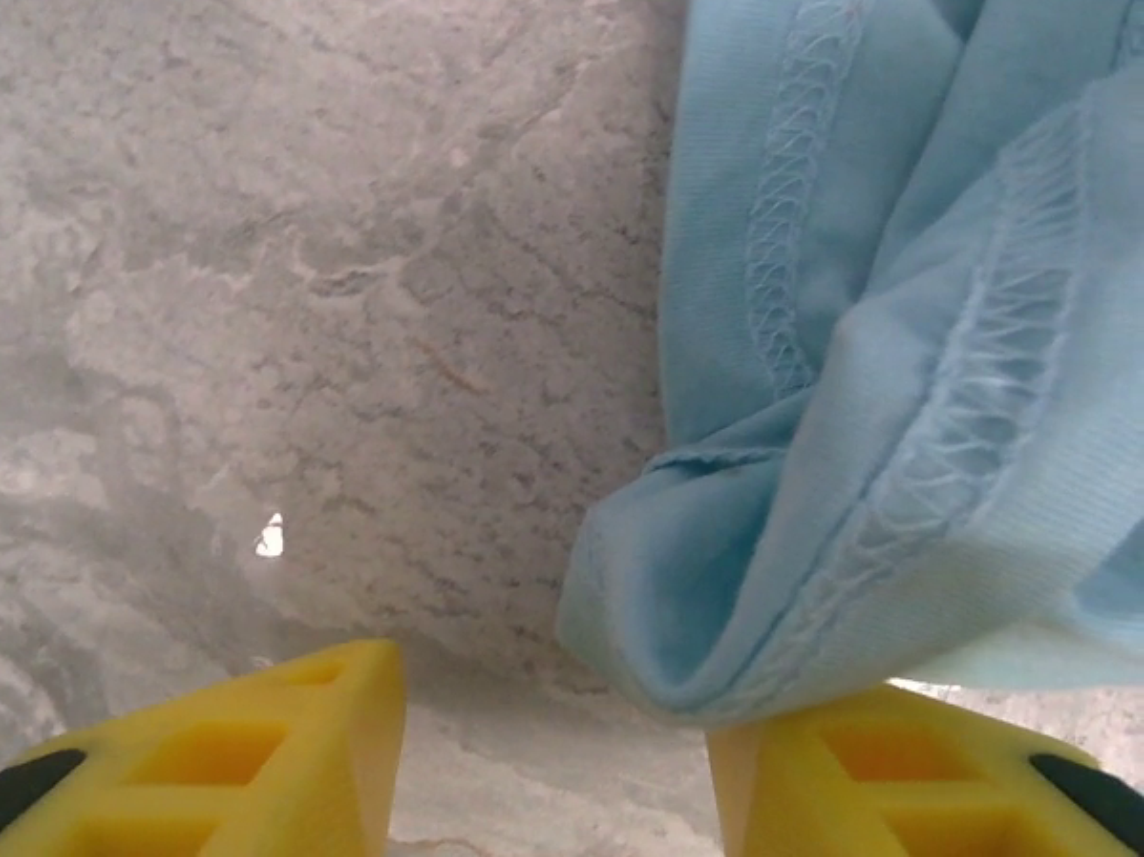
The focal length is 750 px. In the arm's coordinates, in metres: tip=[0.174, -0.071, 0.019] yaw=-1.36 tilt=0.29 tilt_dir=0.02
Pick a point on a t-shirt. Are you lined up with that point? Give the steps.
T-shirt: at (879, 323)
Going straight down, the gripper lands at: (549, 651)
Error right in the picture ≈ 0.023 m
Error up in the picture ≈ 0.045 m
Picture right, in the arm's axes = (cos(yaw), sin(yaw)) = (cos(-1.36), sin(-1.36)) = (0.209, -0.978)
Picture up, in the arm's axes = (-sin(yaw), cos(yaw)) = (0.978, 0.209)
Move = error right × picture right + error up × picture up = 0.023 × (0.209, -0.978) + 0.045 × (0.978, 0.209) = (0.049, -0.013) m
Target = tip + move = (0.174, -0.071) + (0.049, -0.013) = (0.223, -0.084) m
Distance to move = √(0.049² + (-0.013)²) = 0.051 m
Lined up (within 0.02 m)? 0.051 ≥ 0.02, so no
